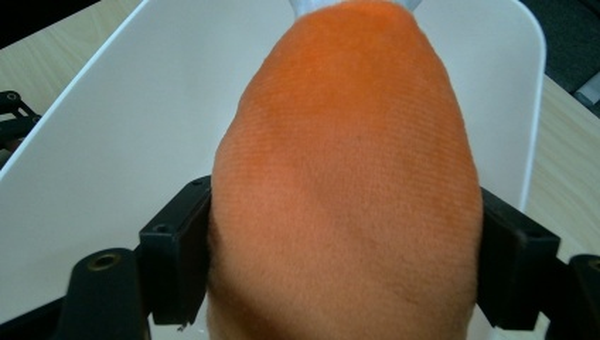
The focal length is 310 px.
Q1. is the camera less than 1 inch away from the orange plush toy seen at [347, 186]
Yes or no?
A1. No

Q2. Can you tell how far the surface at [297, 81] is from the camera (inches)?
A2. 2.8

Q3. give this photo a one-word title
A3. gripped

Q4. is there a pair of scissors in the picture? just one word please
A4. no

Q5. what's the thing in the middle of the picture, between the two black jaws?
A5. it's a soft, fuzzy orange thing that looks like a plush toy.

